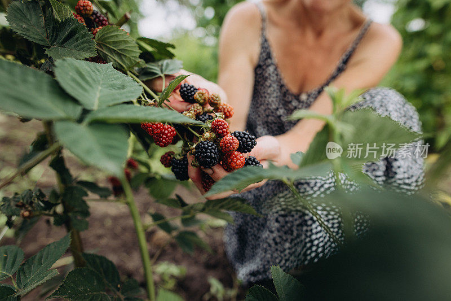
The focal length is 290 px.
depth of the cluster of blackberries at (204, 136)
(in m)
Answer: 0.244
What is the distance between the camera and the ripe black blackberry at (207, 154), in m?
Answer: 0.242
Distance from camera to the point at (122, 49): does it exceed 0.63 m? Write 1 for yes and 0 for no.
Answer: 0
How far is the point at (368, 136) from where the picture was taken, in m?
Answer: 0.181
